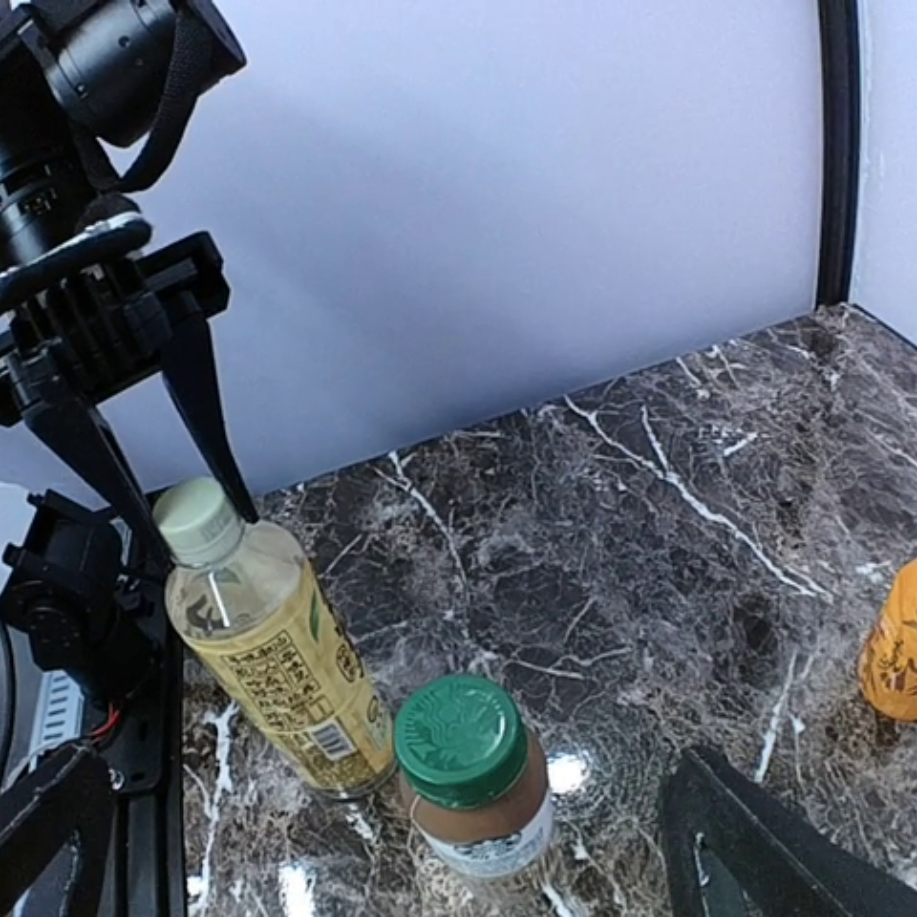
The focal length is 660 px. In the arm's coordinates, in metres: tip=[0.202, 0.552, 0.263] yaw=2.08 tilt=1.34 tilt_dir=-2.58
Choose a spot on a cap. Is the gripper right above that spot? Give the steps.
Cap: pixel (463, 736)
Spot straight below the gripper: below the picture
Offset right in the picture ~ 0.003 m
Offset up in the picture ~ 0.049 m
Picture right, in the arm's axes = (cos(yaw), sin(yaw)) = (cos(2.08), sin(2.08)) = (-0.487, 0.873)
Picture up, in the arm's axes = (-sin(yaw), cos(yaw)) = (-0.873, -0.487)
Move = offset right * picture right + offset up * picture up = 0.003 * (-0.487, 0.873) + 0.049 * (-0.873, -0.487) = (-0.044, -0.021) m
Goal = tip + move = (0.202, 0.552) + (-0.044, -0.021) = (0.158, 0.531) m
Length of the move = sqrt((-0.044)**2 + (-0.021)**2) = 0.049 m
Lined up (within 0.02 m)? 0.049 >= 0.02, so no
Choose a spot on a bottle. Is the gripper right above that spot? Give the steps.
Bottle: pixel (249, 610)
Spot straight below the gripper: below the picture
Offset right in the picture ~ -0.072 m
Offset up in the picture ~ 0.108 m
Picture right, in the arm's axes = (cos(yaw), sin(yaw)) = (cos(2.08), sin(2.08)) = (-0.487, 0.873)
Picture up, in the arm's axes = (-sin(yaw), cos(yaw)) = (-0.873, -0.487)
Move = offset right * picture right + offset up * picture up = -0.072 * (-0.487, 0.873) + 0.108 * (-0.873, -0.487) = (-0.059, -0.115) m
Goal = tip + move = (0.202, 0.552) + (-0.059, -0.115) = (0.143, 0.437) m
Length of the move = sqrt((-0.059)**2 + (-0.115)**2) = 0.129 m
Lined up (within 0.02 m)? 0.129 >= 0.02, so no
